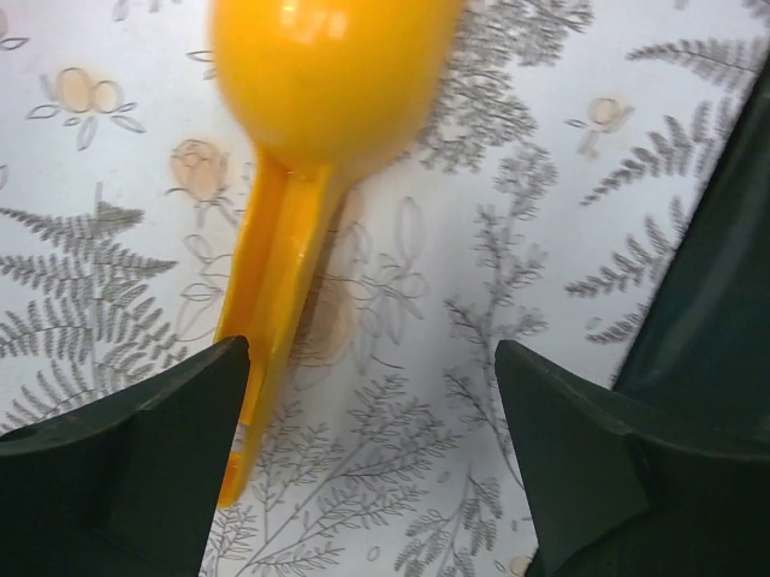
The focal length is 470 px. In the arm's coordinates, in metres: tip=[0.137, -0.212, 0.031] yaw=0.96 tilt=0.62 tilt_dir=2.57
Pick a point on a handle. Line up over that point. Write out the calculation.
Handle: at (292, 204)
Going straight down, the gripper lands at: (373, 333)
Error right in the picture ≈ -0.024 m
Error up in the picture ≈ 0.044 m
Picture right, in the arm's axes = (cos(yaw), sin(yaw)) = (cos(0.96), sin(0.96)) = (0.574, 0.819)
Picture up, in the arm's axes = (-sin(yaw), cos(yaw)) = (-0.819, 0.574)
Move = error right * picture right + error up * picture up = -0.024 * (0.574, 0.819) + 0.044 * (-0.819, 0.574) = (-0.050, 0.006) m
Goal = tip + move = (0.137, -0.212) + (-0.050, 0.006) = (0.087, -0.206) m
Distance to move = sqrt((-0.050)^2 + 0.006^2) = 0.050 m
Already lined up (within 0.02 m)? 0.050 >= 0.02, so no
